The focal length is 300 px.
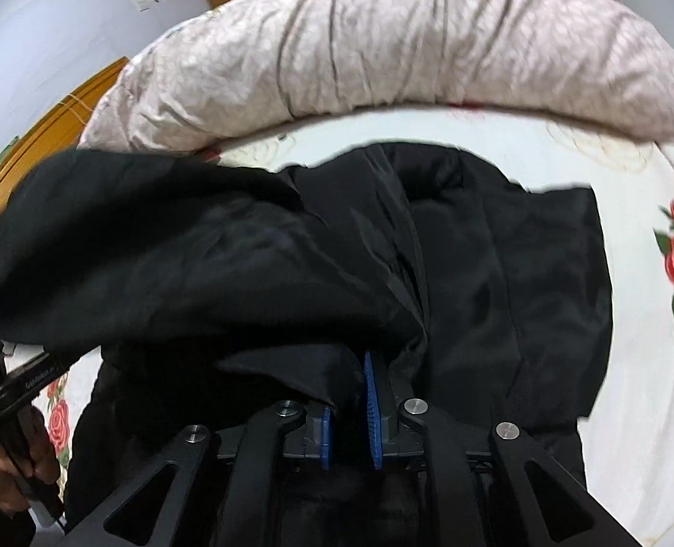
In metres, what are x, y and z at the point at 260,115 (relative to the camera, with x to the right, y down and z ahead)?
(-0.147, -0.301, 0.500)

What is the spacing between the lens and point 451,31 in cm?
30.7

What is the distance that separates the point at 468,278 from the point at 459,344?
0.036 metres

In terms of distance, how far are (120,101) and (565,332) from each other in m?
0.817

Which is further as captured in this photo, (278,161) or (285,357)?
(278,161)

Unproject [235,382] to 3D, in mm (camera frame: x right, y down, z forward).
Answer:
(-45, 47, 119)

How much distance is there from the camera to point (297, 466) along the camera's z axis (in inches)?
2.54

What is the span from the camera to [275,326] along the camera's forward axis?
0.105m

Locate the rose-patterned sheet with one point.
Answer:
(663, 386)

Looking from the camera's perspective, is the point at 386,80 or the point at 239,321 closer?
the point at 239,321

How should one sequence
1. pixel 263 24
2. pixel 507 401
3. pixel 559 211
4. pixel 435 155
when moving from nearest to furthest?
1. pixel 507 401
2. pixel 559 211
3. pixel 435 155
4. pixel 263 24

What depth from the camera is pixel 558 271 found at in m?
0.138

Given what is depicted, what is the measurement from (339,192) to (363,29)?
1.249 ft

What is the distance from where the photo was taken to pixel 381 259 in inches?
5.91

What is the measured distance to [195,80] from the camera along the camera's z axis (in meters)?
0.430

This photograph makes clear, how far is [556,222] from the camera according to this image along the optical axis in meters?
0.154

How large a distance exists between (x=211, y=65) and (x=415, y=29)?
0.358 metres

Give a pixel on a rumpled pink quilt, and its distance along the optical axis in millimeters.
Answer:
[396,47], 356 millimeters

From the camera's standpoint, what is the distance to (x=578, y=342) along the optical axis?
0.122 meters
